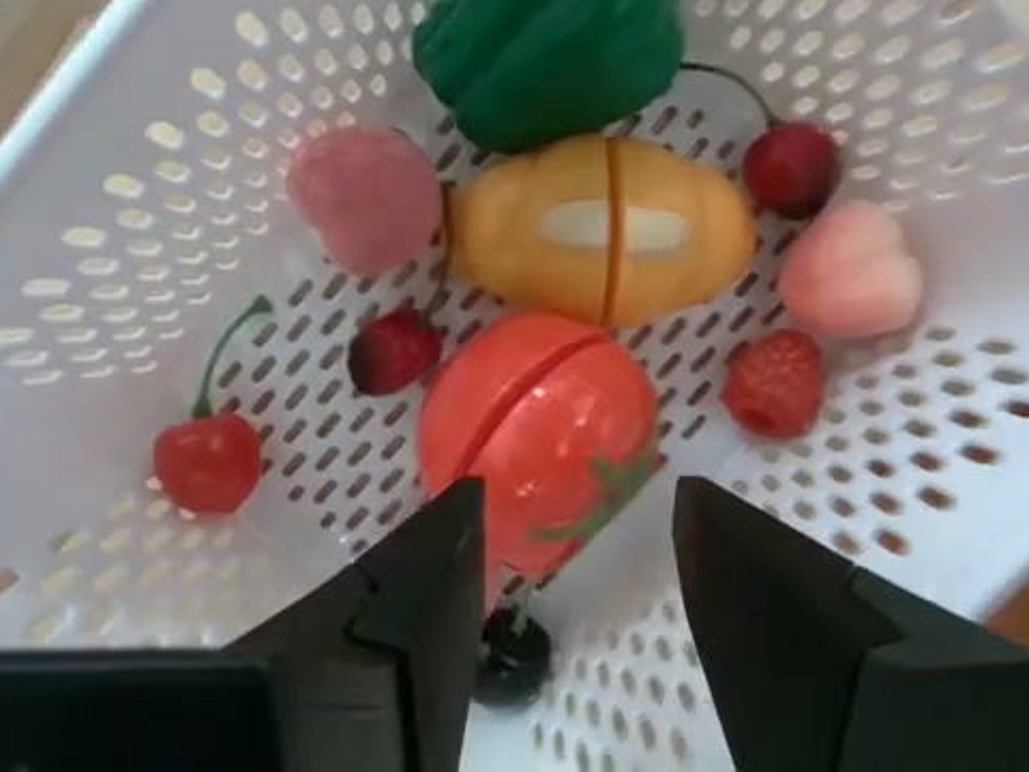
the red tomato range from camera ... 13.6 centimetres.
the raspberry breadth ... 2.2 centimetres.
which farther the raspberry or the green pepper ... The raspberry.
